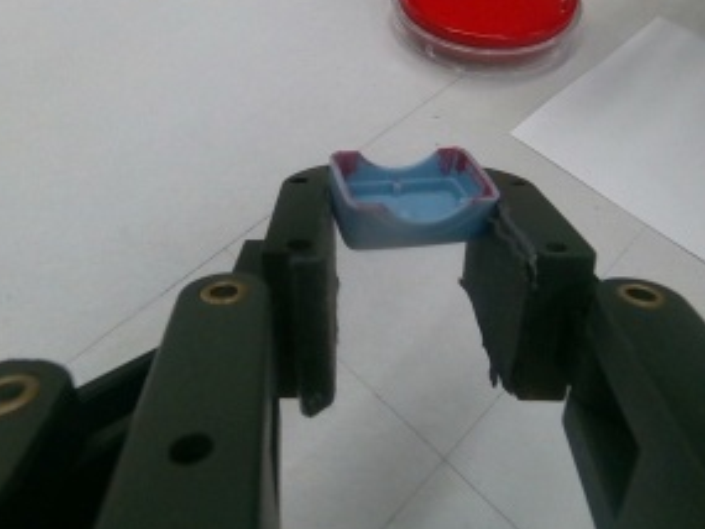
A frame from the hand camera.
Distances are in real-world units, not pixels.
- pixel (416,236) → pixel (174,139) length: 15 centimetres.
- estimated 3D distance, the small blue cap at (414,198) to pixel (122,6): 23 centimetres.
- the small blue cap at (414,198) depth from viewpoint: 8 centimetres.
